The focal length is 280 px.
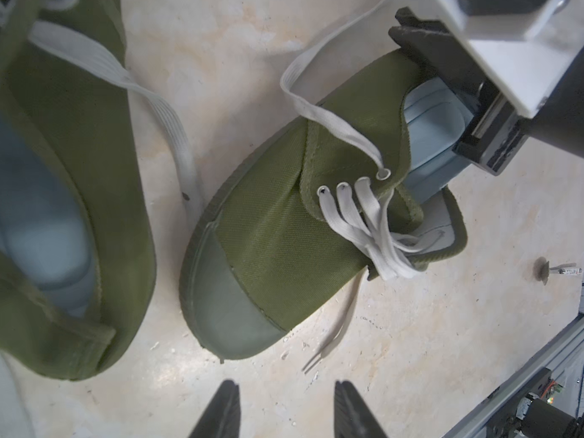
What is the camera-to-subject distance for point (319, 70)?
214 millimetres

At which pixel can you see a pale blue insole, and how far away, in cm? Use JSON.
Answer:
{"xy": [429, 131], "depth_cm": 17.5}

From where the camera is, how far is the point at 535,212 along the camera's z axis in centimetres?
43.0

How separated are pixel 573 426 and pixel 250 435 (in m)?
0.504

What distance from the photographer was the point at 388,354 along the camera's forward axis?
0.298m

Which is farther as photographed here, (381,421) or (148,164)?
(381,421)

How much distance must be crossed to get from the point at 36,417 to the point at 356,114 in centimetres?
24.1

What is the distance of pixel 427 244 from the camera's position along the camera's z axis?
169mm

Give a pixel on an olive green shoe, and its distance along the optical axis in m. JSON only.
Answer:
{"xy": [271, 233], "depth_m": 0.163}

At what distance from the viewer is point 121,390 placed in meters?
0.169

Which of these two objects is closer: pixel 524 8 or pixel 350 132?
pixel 524 8

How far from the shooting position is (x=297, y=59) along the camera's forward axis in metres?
0.202

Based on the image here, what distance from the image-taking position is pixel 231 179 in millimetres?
173

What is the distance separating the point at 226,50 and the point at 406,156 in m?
0.124

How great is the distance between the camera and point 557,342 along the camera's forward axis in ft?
1.785

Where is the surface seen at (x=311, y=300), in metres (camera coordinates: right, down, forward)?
(0.012, 0.049, 0.181)

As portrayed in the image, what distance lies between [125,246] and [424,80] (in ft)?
0.596

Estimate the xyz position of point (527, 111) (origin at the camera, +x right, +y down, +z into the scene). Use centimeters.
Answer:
(8.5, -3.6, 10.9)

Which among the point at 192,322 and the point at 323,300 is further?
the point at 323,300
